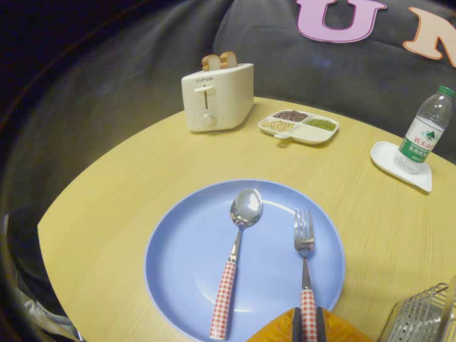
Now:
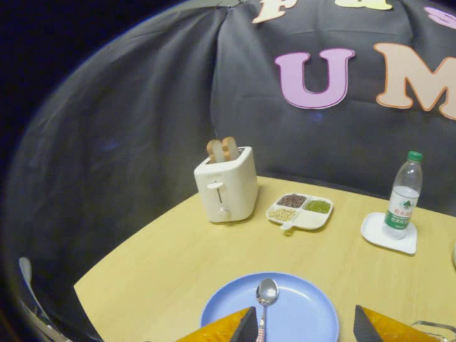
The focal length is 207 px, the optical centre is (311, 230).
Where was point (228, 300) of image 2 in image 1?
[196, 214]
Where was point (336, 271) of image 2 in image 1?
[339, 192]
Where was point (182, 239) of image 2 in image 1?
[155, 152]
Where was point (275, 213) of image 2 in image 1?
[270, 124]
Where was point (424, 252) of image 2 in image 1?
[439, 195]
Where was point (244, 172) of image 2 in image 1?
[240, 83]
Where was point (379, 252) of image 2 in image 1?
[391, 182]
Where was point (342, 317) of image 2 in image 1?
[346, 249]
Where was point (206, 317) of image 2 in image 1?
[161, 233]
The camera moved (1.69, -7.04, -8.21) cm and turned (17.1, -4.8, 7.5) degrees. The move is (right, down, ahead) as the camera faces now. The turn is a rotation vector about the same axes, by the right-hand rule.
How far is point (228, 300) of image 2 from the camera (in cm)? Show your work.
In image 1: (196, 214)
Lens distortion: too large to triangulate
Depth ≈ 31.1 cm
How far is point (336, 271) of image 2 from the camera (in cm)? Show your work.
In image 1: (339, 192)
Lens distortion: too large to triangulate
Depth ≈ 38.7 cm
